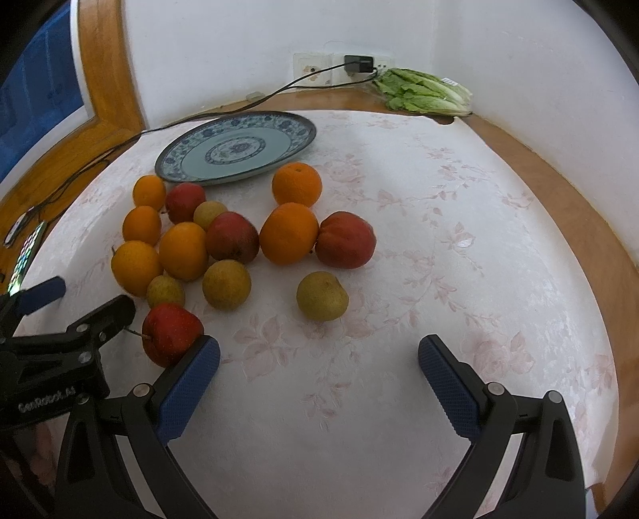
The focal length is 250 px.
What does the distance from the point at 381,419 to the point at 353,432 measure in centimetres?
1.4

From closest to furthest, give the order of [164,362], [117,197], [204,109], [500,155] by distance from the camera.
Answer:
1. [164,362]
2. [117,197]
3. [500,155]
4. [204,109]

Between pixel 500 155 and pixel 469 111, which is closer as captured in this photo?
pixel 500 155

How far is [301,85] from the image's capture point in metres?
0.426

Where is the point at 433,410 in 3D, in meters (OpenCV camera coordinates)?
(0.054, 0.067, 0.095)

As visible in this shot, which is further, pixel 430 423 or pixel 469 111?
pixel 469 111

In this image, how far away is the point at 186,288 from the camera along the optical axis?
13.3 centimetres

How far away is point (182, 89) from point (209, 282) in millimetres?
470

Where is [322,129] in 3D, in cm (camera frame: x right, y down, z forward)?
(0.1, -17.3, 27.3)

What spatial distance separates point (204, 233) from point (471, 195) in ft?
0.721

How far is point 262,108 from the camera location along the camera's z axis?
34.9 cm

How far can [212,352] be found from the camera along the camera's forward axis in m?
0.100

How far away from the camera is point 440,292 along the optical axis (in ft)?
0.439

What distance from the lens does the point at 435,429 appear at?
8.9 cm

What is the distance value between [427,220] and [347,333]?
107 millimetres

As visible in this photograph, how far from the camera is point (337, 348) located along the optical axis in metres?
0.116

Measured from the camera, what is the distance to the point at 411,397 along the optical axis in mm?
100

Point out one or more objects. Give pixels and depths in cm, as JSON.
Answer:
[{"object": "red apple", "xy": [172, 333], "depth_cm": 8.9}, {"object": "blue-patterned plate", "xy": [298, 137], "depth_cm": 23.7}, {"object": "lone pear", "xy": [322, 296], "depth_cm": 11.2}, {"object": "cloth", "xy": [479, 259], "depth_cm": 14.8}]
